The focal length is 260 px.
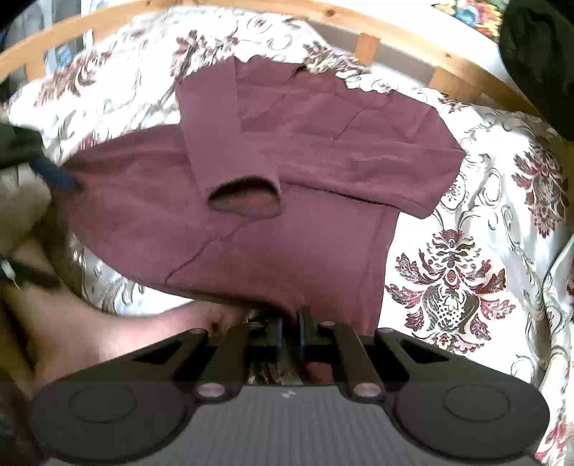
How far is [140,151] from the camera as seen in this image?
0.887 feet

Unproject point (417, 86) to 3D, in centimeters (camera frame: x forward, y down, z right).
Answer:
(49.7, -38.9, 30.4)

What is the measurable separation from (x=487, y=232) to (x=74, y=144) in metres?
0.602

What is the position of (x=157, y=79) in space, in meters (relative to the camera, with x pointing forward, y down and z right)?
(0.361, -0.303, -0.238)

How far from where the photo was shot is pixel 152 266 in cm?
19.7

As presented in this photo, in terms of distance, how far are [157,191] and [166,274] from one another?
0.103 meters

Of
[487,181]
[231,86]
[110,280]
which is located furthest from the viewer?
[231,86]

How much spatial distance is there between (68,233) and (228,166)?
0.638ft

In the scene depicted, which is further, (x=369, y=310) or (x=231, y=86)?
(x=231, y=86)

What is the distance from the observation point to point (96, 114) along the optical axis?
30.9 centimetres

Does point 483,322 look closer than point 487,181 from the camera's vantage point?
Yes

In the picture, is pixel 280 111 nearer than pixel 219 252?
No

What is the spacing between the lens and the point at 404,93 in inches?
17.95

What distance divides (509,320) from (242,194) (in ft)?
1.020

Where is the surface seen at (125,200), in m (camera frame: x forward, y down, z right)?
(0.226, -0.048, -0.164)

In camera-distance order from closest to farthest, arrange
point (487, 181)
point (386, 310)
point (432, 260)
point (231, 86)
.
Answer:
point (386, 310) < point (432, 260) < point (487, 181) < point (231, 86)

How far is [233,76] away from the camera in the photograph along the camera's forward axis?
39.6cm

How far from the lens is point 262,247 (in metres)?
0.239

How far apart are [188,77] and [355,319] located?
1.605 feet

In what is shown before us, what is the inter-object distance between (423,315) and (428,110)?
366 millimetres

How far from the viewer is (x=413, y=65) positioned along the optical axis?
1.525 feet

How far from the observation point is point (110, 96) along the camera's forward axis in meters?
0.323

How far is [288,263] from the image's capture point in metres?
0.238
